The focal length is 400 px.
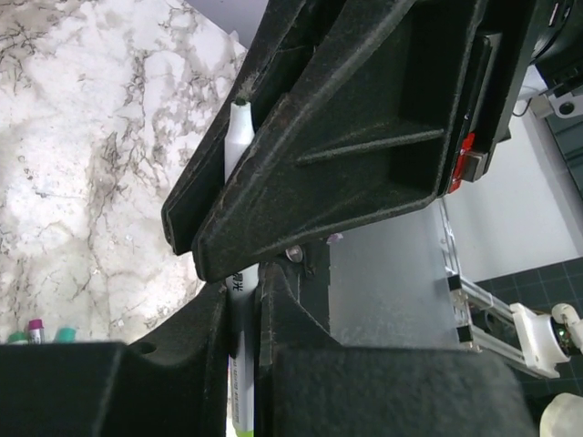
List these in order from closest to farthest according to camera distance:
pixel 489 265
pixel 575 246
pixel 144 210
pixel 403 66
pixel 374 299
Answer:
pixel 403 66
pixel 144 210
pixel 374 299
pixel 575 246
pixel 489 265

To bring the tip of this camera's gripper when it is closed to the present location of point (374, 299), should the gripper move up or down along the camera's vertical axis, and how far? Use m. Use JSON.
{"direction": "down", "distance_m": 0.109}

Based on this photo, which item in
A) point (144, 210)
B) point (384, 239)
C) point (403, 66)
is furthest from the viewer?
point (384, 239)

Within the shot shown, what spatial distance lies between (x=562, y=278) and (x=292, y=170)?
227.8 centimetres

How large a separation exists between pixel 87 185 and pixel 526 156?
8.522 ft

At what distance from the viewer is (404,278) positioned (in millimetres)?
734

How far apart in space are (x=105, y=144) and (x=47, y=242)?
12.3cm

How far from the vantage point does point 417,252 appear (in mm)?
813

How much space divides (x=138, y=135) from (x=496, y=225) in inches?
93.00

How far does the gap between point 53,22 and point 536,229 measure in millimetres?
2411

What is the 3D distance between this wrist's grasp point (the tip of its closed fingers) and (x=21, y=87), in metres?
0.34

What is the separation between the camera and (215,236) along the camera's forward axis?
0.299 ft

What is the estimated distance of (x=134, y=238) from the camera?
37.7 centimetres

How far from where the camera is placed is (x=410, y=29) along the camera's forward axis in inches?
4.16

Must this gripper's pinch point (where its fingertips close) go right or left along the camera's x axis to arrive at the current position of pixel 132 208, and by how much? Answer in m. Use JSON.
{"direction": "left", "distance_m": 0.144}

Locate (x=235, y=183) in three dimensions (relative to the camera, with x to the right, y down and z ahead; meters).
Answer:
(-0.013, -0.008, 0.094)

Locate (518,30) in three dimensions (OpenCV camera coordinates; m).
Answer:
(0.063, -0.052, 0.113)

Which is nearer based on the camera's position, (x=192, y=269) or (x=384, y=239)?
(x=192, y=269)

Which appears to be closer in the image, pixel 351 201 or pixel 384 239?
pixel 351 201

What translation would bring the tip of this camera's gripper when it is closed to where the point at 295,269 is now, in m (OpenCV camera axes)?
(0.021, 0.047, 0.376)

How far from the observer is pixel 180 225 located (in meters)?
0.10

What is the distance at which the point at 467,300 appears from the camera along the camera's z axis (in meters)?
0.88

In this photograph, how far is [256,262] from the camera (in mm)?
104

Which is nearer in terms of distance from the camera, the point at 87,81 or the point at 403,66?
the point at 403,66

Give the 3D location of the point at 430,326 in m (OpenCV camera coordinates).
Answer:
(0.252, 0.197, 0.731)

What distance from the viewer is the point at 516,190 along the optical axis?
236.3 cm

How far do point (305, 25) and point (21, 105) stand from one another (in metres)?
0.35
